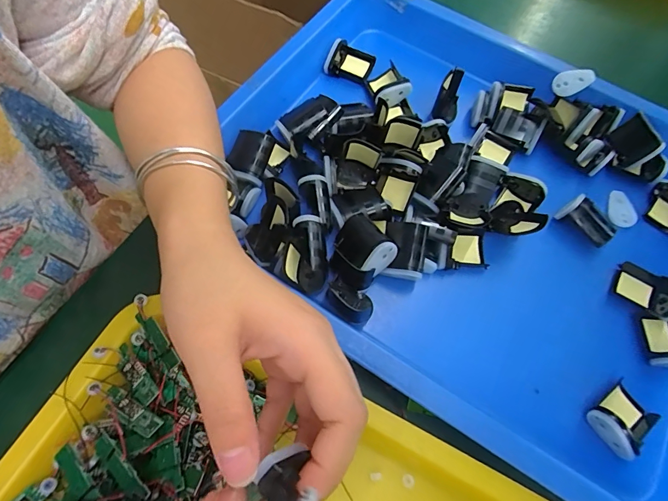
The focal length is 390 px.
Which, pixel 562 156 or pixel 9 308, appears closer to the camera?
pixel 9 308

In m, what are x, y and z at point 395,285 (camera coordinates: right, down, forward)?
(0.049, 0.028, 0.306)

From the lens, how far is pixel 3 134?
0.650 feet

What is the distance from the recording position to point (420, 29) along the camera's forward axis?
1.305ft

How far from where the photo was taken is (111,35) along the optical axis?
0.733ft

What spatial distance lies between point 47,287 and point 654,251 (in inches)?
18.14

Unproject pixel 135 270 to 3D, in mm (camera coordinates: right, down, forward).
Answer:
(-155, 16, 301)

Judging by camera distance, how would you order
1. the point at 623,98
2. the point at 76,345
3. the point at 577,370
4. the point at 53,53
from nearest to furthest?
the point at 53,53 < the point at 76,345 < the point at 577,370 < the point at 623,98

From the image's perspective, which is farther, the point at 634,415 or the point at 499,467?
the point at 634,415

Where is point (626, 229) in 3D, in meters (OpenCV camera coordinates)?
(0.252, -0.018, 0.333)

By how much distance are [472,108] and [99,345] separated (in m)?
0.372

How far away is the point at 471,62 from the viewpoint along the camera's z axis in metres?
0.392

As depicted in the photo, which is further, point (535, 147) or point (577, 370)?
point (535, 147)

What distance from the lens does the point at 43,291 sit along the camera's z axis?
0.248 m

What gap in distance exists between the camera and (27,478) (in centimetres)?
21.9

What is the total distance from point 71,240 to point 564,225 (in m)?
0.375

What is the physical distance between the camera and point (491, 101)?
36.2cm

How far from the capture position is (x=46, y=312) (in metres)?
0.265

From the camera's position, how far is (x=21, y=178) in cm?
21.3

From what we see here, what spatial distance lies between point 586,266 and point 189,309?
1.034ft

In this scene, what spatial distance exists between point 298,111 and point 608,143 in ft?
0.913

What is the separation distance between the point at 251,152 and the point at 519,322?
25.7cm

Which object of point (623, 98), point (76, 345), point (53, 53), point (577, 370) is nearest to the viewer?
point (53, 53)
